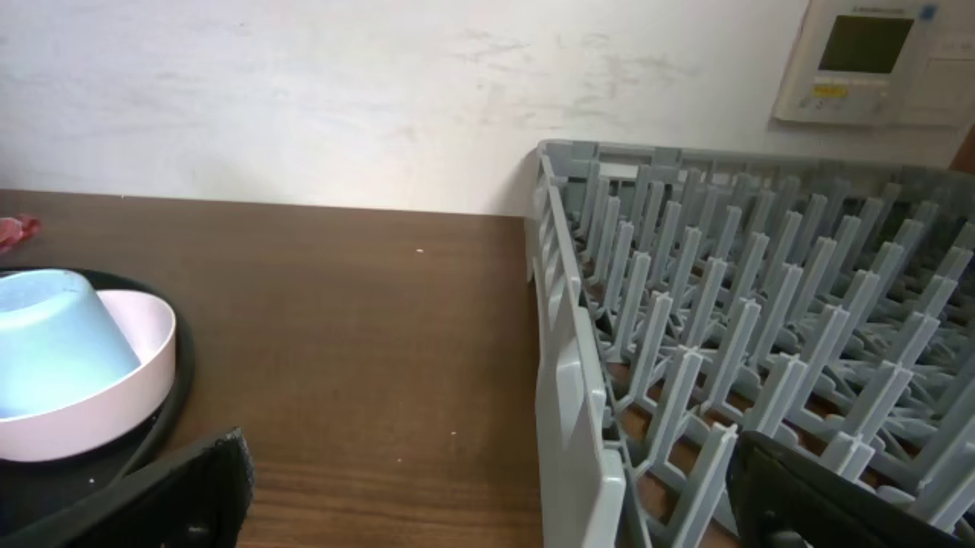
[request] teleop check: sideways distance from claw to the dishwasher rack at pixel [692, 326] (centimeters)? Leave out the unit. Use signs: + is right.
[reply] 15.7
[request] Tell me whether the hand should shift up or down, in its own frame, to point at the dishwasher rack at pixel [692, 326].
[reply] down
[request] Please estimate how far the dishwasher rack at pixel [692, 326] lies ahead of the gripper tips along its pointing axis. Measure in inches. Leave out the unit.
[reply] 10.0
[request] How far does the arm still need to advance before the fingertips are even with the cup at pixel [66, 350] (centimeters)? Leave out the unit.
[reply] 14.9
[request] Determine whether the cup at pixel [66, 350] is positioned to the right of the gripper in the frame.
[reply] No
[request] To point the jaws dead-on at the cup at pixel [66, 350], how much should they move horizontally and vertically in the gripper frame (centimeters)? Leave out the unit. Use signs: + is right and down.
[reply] -22.6, 7.7
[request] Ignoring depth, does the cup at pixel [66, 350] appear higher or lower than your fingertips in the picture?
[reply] Higher
